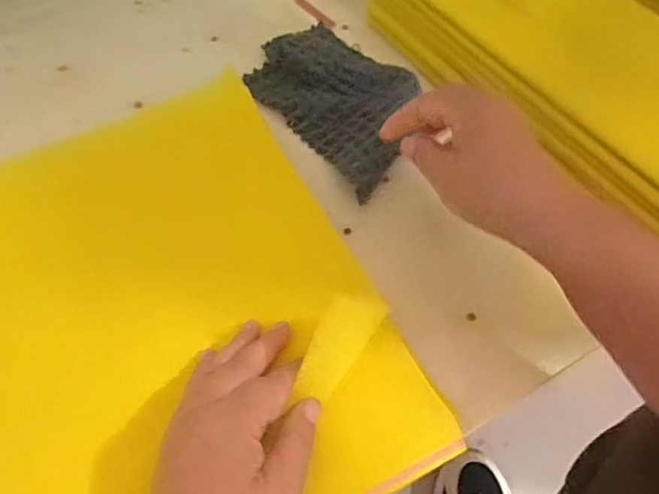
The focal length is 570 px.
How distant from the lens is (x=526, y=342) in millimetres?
376

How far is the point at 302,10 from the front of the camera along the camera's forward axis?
57.4 cm

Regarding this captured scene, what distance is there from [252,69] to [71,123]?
0.165 metres

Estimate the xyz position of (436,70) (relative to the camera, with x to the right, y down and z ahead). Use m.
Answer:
(0.094, -0.155, 0.498)

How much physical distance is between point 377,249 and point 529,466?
481 mm

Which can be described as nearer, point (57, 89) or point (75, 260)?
point (75, 260)

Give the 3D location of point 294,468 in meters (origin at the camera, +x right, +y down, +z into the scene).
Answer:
(-0.017, 0.106, 0.273)

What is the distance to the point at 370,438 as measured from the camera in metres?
0.316

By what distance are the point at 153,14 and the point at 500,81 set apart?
13.88 inches

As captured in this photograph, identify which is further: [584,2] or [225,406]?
[584,2]

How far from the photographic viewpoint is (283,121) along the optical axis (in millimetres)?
485

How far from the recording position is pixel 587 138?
40.8 centimetres

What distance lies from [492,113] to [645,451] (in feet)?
0.705

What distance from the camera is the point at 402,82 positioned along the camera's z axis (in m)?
0.475

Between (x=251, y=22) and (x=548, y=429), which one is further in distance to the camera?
(x=548, y=429)

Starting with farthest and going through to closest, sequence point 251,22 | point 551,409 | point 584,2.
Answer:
point 551,409
point 251,22
point 584,2

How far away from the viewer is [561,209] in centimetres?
29.0

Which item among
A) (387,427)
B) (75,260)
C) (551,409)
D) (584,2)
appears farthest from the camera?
(551,409)

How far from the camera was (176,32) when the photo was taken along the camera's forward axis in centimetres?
55.9

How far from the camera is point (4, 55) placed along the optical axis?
1.753 ft

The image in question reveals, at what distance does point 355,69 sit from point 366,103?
0.150 ft

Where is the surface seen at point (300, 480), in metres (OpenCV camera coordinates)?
(-0.014, 0.112, 0.273)

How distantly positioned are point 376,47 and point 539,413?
508 millimetres
